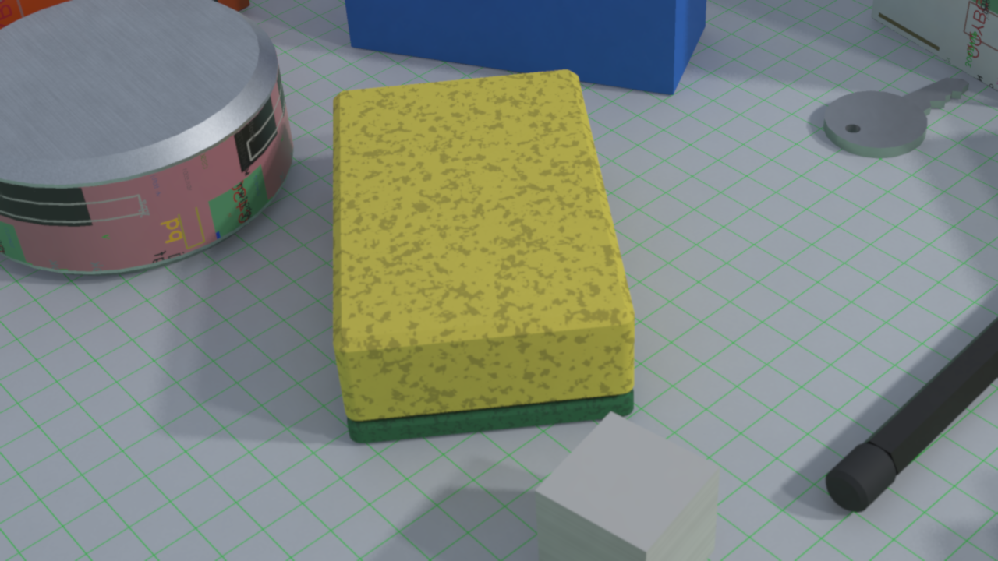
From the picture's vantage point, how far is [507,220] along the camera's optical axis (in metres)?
0.313

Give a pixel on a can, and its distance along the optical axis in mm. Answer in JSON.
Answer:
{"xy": [136, 133], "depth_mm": 336}

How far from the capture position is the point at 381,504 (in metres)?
0.293

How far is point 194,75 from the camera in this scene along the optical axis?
0.354m

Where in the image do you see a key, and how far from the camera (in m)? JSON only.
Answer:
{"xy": [886, 118], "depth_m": 0.379}

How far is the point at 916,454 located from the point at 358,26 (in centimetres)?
21.1

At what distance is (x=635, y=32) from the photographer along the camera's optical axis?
0.388 metres

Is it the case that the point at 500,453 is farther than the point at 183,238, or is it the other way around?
the point at 183,238

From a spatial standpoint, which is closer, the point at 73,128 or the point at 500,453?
the point at 500,453

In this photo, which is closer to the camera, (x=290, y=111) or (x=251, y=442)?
(x=251, y=442)

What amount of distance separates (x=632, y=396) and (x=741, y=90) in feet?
0.417

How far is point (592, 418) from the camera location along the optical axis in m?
0.305

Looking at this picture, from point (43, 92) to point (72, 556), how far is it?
12.3cm

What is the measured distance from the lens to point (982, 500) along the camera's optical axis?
0.935 ft

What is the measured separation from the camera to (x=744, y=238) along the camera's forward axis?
35.0cm

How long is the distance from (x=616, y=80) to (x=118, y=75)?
0.134 meters

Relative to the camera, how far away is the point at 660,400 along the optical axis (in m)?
0.311

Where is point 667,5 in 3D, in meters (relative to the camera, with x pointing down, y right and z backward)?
(-0.072, 0.044, -0.380)

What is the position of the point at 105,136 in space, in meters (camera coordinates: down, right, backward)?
(-0.033, -0.092, -0.336)
